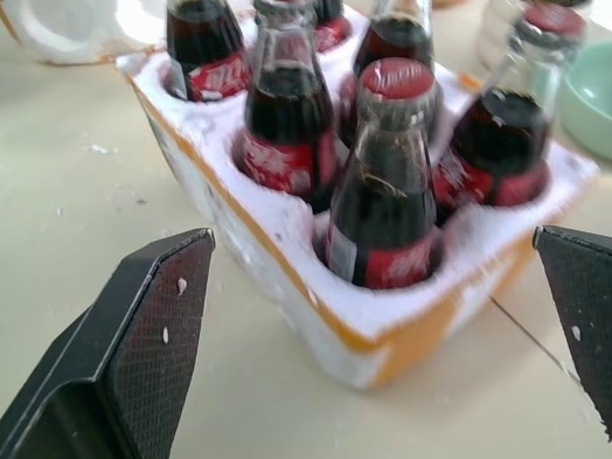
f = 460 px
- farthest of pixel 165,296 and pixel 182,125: pixel 182,125
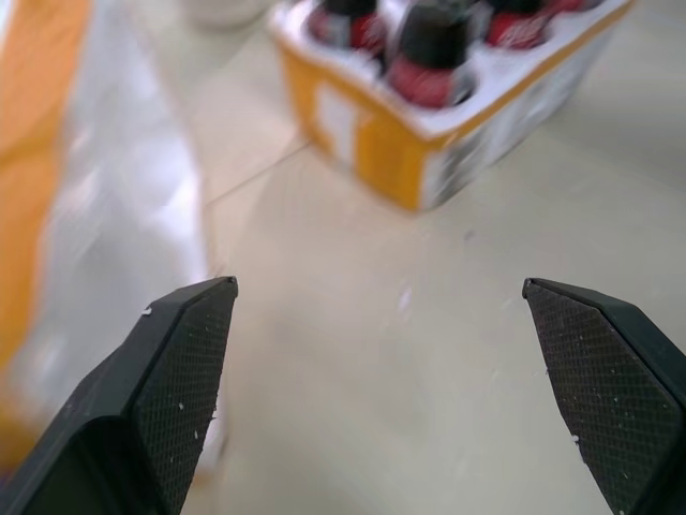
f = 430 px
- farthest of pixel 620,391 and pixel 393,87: pixel 393,87
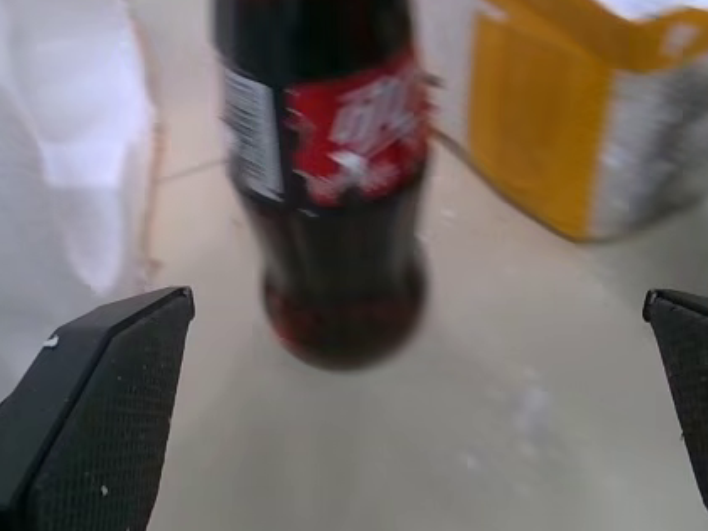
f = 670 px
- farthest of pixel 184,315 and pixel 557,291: pixel 557,291
